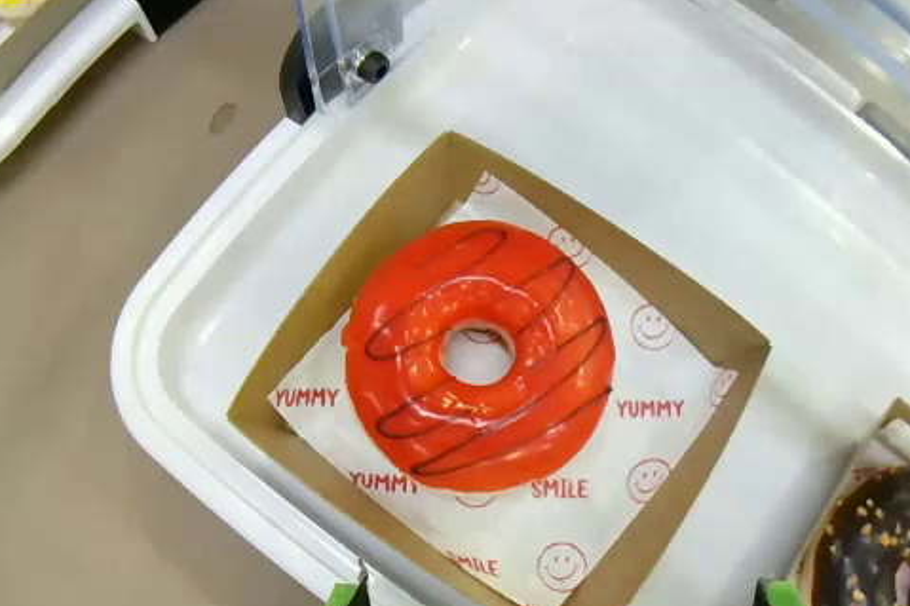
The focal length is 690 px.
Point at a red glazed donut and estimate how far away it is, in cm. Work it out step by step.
Location: (464, 437)
Edges: (351, 399), (605, 314)
Size in the image = sqrt((605 - 351)^2 + (399 - 314)^2) = 268 px
Physical size: about 8.8 cm
Depth = focal length * physical size / size in the image = 690 * 8.8 / 268 = 22.7 cm
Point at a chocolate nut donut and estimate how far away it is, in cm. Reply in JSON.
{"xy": [909, 570], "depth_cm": 23.5}
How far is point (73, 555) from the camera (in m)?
0.22
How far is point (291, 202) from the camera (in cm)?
23.6
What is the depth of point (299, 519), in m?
0.21
